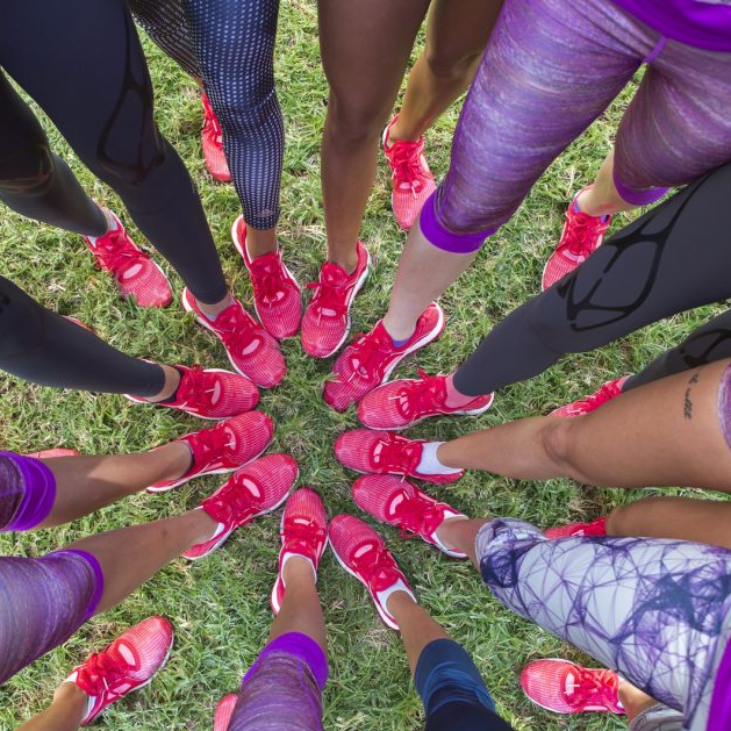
[request] Straight-line distance, the spot at pixel (385, 530) to the spot at pixel (418, 364) (m)?
[reply] Roughly 0.33m in a straight line.
[request] What is the distance between the camera and the pink running shoe near (414, 402) (m)?
[reply] The depth is 1.29m.
[request] In terms of distance from the camera, does the cropped leggings near (669, 284) exceed the spot at pixel (266, 573)? Answer yes or no.
[reply] No
[request] What's the distance from my viewpoint to the shoe sole near (434, 415) (m)?
[reply] Around 1.34m.
[request] What distance is there between the cropped leggings near (669, 284) and the shoe sole near (434, 415) (m)?
[reply] Best guess: 0.60m.
[request] From this vantage point, how far off is the spot at pixel (385, 530) (m)?
[reply] Its depth is about 1.31m.
[request] Measure how far the pink running shoe near (414, 402) and the purple cuff on leggings near (295, 649) are from each other. I need it in m.
[reply] Roughly 0.52m.
[request] Can you see whether the purple cuff on leggings near (295, 649) or the spot at pixel (509, 492) is farther from the camera?
[reply] The spot at pixel (509, 492) is the more distant one.
